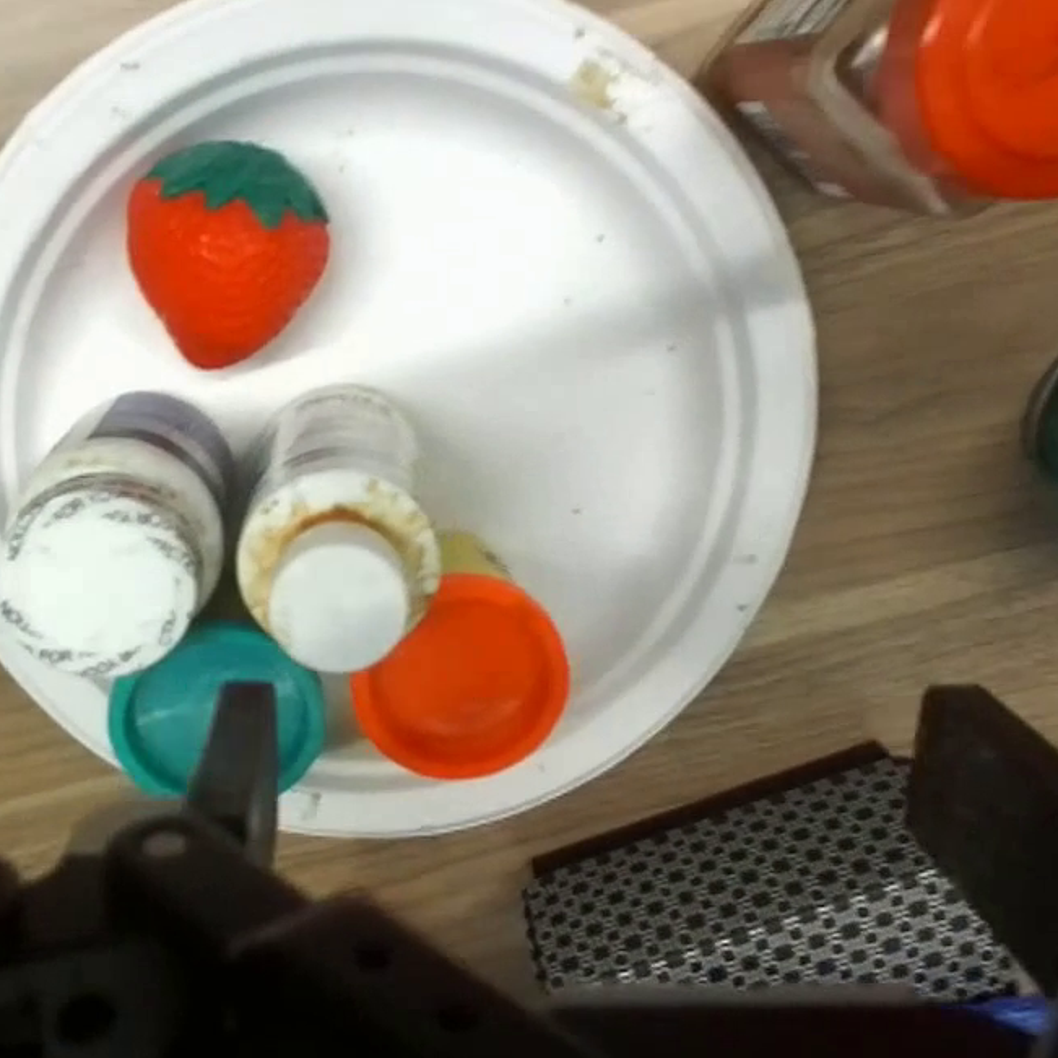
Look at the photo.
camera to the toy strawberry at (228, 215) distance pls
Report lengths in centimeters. 24.8cm.
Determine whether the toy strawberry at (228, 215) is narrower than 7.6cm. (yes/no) Yes.
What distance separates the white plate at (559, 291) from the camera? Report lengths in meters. 0.295m.
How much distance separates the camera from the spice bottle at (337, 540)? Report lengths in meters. 0.221m.
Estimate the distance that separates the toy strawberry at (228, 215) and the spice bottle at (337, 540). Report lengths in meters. 0.077m.
